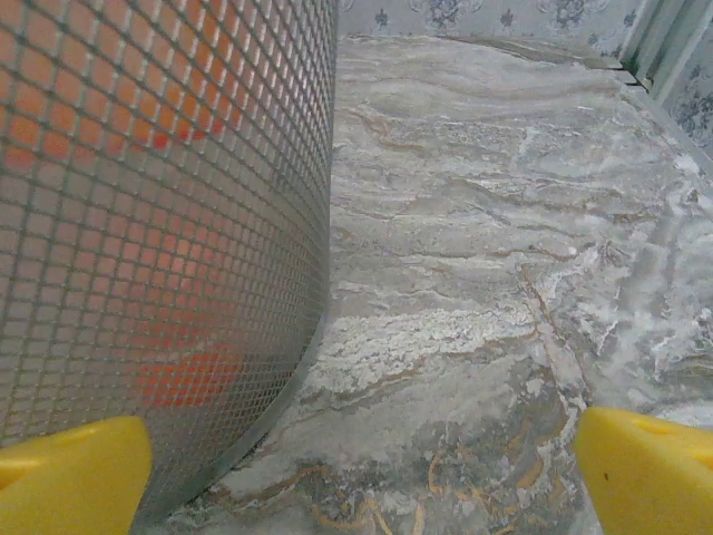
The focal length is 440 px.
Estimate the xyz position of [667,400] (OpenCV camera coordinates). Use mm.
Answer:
(125, 53, 173)

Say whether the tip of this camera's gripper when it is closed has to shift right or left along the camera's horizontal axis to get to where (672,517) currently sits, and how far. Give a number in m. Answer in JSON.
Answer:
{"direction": "right", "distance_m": 0.048}

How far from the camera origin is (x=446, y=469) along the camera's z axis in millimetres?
155

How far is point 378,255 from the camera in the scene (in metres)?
0.222

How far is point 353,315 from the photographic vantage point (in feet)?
0.648

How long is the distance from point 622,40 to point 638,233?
286mm

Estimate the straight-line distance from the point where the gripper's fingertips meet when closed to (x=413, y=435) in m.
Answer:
0.077

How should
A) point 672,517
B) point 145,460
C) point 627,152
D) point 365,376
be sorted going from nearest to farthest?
point 672,517 → point 145,460 → point 365,376 → point 627,152

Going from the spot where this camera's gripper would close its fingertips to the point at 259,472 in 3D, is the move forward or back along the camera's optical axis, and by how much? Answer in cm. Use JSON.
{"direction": "forward", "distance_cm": 6.0}

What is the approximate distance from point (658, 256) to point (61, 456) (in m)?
0.259

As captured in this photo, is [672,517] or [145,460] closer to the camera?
[672,517]

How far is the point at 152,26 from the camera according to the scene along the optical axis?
0.069 meters

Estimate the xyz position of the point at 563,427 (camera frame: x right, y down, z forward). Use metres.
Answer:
(0.079, 0.061, 0.165)

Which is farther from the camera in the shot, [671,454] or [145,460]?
[145,460]

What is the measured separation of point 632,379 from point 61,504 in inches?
7.68

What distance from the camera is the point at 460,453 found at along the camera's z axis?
159 millimetres

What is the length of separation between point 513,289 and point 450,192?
0.246 feet

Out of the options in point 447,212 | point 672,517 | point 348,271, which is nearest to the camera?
point 672,517

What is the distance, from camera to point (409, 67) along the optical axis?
0.362 meters

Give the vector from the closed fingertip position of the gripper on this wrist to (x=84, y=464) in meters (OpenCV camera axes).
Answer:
(-0.048, -0.002, -0.019)

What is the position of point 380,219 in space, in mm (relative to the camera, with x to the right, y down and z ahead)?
(12, -27, 240)

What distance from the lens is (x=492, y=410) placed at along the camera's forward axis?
169 millimetres

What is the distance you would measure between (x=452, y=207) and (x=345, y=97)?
139 millimetres

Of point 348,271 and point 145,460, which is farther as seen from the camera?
point 348,271

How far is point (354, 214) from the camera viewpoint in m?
0.242

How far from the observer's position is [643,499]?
7.3 cm

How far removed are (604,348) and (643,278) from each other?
0.053 m
